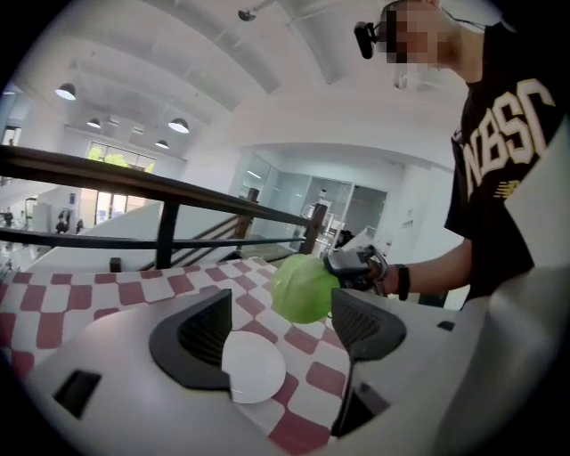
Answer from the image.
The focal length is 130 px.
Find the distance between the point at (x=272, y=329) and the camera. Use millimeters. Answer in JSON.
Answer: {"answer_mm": 298}
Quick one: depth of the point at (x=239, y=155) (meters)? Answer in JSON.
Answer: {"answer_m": 2.962}
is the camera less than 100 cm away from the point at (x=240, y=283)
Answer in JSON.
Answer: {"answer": true}
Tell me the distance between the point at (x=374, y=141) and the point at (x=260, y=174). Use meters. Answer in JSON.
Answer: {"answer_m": 3.447}
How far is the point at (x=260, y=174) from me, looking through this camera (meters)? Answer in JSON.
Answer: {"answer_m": 4.176}
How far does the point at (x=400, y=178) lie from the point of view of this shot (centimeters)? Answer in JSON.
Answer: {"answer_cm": 265.5}
